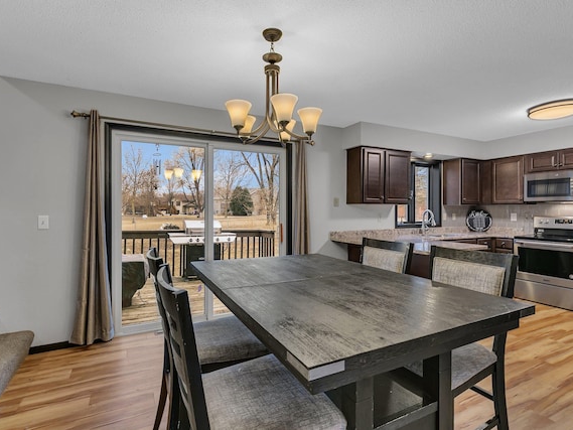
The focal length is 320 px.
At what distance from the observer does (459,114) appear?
380 cm

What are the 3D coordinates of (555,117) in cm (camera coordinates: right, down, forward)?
(289, -105, 358)

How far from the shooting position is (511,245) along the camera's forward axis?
15.4ft

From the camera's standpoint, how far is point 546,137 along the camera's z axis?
455cm

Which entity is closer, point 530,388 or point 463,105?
point 530,388

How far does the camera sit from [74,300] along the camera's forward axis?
9.36 ft

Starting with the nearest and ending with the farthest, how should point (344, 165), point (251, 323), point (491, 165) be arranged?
point (251, 323) → point (344, 165) → point (491, 165)

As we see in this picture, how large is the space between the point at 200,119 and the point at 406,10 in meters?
2.24

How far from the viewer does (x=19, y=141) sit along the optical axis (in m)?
2.65

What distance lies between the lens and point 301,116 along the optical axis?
208cm

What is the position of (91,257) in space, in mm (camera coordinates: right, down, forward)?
(-1736, 376, 2799)

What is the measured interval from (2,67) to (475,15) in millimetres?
3359

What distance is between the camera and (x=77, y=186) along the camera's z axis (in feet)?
9.38

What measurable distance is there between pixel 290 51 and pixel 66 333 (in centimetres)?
304

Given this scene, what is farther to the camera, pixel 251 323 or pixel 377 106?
pixel 377 106

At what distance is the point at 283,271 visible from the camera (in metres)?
2.07

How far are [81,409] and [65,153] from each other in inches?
82.0

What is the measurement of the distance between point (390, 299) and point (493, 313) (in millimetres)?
378

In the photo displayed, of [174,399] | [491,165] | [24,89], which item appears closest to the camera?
[174,399]

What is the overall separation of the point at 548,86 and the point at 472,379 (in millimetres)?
2836

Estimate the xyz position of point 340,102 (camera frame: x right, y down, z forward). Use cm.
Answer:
(55, -115, 333)

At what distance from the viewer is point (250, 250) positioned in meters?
3.89

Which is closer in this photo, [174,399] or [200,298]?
[174,399]
